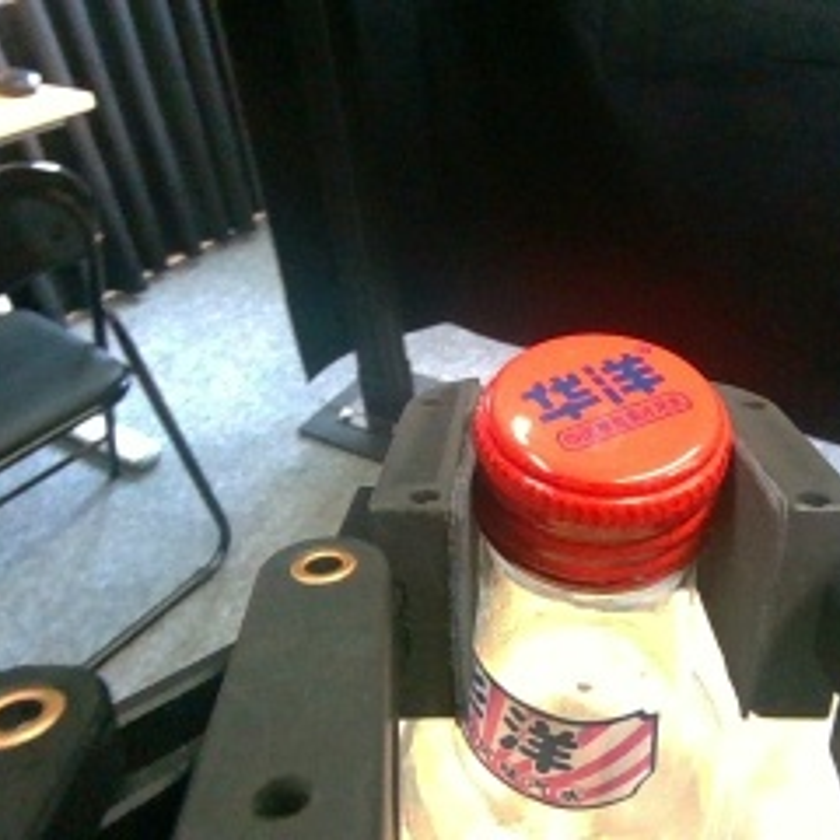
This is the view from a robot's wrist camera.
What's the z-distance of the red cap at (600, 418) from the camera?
That's 3.6 inches.
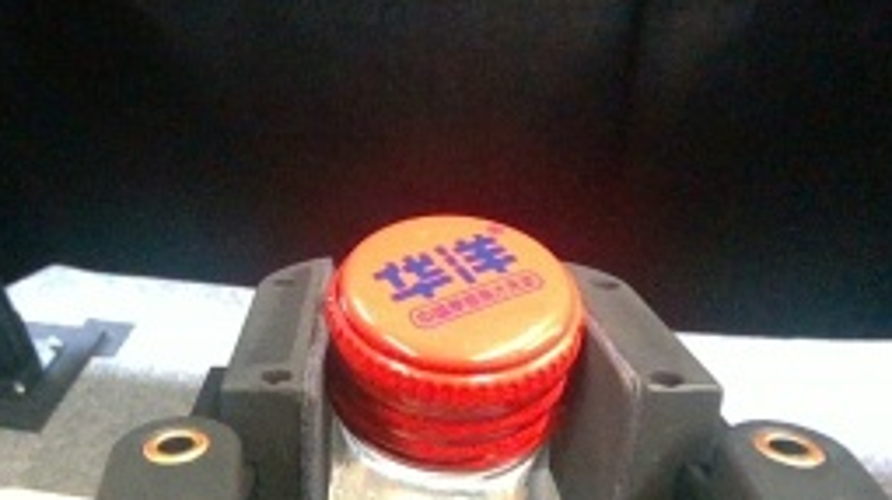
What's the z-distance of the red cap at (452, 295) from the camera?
That's 3.6 inches.
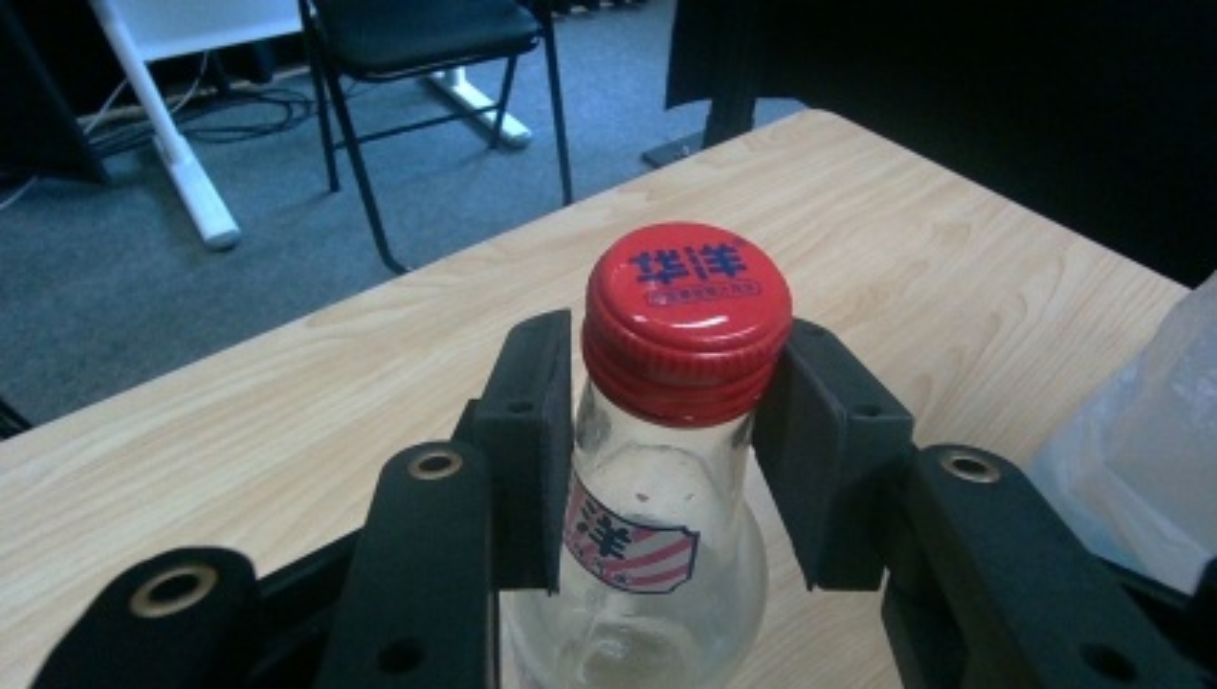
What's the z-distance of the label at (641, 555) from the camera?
That's 3.8 inches.
